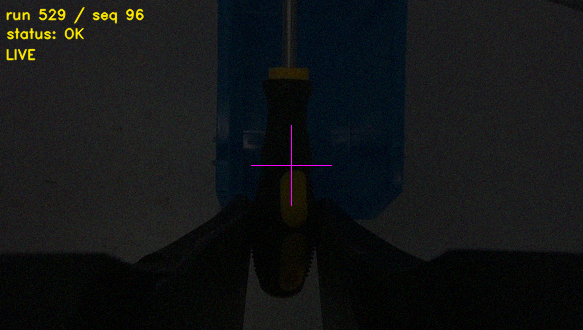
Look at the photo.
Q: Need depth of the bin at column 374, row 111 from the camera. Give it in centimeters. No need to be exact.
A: It's about 28 centimetres away.
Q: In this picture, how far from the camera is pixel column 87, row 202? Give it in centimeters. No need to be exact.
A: The camera is 33 centimetres from pixel column 87, row 202.
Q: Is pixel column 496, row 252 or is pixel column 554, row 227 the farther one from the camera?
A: Pixel column 554, row 227, by depth.
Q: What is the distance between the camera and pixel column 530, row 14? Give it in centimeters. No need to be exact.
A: It's roughly 37 centimetres from the lens.
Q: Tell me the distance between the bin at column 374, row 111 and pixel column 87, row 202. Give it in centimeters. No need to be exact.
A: Close to 32 centimetres.
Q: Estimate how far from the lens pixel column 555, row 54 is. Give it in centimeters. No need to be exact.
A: It's 37 centimetres away.
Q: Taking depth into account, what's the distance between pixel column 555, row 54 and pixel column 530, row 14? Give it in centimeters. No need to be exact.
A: approx 6 centimetres
